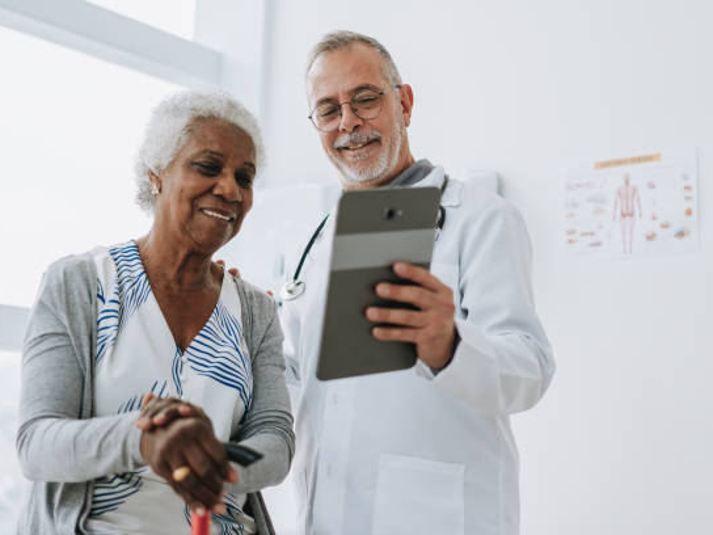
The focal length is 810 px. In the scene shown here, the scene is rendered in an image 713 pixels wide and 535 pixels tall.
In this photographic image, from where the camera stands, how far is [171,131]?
1404 mm

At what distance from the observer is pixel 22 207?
2.51 m

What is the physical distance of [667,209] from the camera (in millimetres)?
2185

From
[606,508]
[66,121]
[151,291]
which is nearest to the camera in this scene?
[151,291]

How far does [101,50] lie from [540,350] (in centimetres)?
199

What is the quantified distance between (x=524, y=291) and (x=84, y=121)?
1825 mm

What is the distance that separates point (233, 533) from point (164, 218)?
0.54 metres

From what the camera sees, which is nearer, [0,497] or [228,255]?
[0,497]

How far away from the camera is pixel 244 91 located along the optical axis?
317 cm

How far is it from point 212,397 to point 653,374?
1.33 meters

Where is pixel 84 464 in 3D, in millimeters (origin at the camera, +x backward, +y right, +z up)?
(-1070, -358, -260)

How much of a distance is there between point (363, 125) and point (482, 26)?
104 cm

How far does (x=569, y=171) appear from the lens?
2348 mm

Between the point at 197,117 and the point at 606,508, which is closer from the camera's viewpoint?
the point at 197,117

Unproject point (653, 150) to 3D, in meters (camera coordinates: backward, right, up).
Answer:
(-2.22, 0.81, 0.32)

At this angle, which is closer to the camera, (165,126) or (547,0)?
(165,126)

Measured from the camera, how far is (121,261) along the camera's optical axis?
1.35m

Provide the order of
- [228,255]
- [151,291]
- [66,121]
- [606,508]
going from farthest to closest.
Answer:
[228,255], [66,121], [606,508], [151,291]

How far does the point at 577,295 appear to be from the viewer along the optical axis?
7.51 ft

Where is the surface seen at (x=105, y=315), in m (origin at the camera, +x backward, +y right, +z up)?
(-1.24, -0.38, -0.07)

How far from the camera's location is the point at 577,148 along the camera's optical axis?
2340 millimetres

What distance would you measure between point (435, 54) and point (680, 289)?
3.66 ft

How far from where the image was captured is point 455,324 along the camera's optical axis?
115 cm
